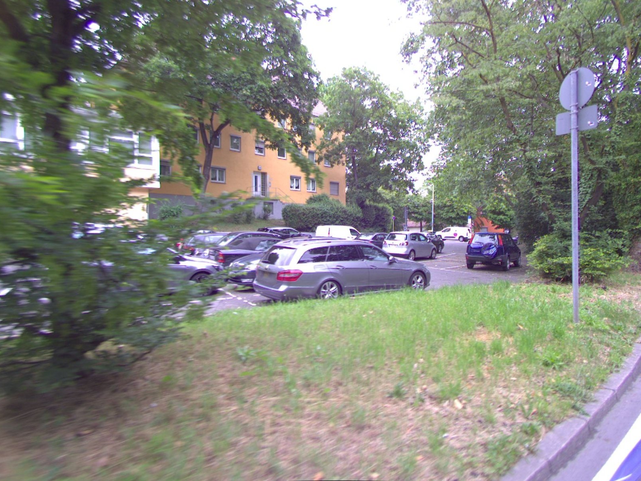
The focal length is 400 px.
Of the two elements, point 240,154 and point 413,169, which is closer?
point 240,154

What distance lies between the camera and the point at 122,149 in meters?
2.33

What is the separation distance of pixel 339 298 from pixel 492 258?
11.2m

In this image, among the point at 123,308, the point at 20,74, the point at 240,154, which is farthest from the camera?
the point at 240,154

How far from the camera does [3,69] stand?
1.62 metres

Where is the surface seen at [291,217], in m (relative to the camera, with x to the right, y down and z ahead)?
(-2.27, -1.73, 31.39)

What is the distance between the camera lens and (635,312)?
6.57 metres

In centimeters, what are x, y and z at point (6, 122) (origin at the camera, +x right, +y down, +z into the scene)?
(-1562, -563, 2053)

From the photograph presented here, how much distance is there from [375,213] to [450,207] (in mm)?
20604

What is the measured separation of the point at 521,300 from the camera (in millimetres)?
7501

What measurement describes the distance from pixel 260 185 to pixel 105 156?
34020 mm

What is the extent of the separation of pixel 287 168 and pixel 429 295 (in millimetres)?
30682

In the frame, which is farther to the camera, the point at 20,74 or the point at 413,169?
the point at 413,169

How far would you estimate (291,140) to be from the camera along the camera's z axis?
490 centimetres

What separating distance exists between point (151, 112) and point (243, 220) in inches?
1193

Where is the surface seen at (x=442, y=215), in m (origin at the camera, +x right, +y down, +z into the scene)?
(18.58, -3.60, 59.65)

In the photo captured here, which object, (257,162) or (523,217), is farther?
(257,162)

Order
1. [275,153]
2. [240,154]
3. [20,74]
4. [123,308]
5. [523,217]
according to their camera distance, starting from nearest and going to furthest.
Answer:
[20,74], [123,308], [523,217], [240,154], [275,153]

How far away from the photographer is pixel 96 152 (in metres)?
2.18

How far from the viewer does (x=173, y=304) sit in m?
9.01

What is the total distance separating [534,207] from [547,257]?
17930 mm

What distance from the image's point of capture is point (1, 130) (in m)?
20.4

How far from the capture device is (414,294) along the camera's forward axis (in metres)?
8.07
